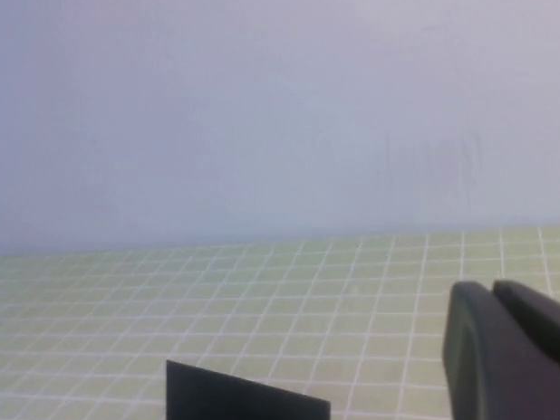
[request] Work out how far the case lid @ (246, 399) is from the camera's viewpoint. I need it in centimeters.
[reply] 43.3 centimeters.
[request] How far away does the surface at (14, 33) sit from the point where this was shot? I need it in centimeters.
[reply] 90.9 centimeters.
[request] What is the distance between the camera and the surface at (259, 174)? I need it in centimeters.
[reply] 89.0 centimeters.
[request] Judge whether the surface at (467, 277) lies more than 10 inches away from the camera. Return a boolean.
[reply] True
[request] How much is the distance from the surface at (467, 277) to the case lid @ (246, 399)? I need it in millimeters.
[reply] 352 millimeters.
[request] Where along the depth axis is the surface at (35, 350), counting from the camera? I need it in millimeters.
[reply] 764 millimeters.
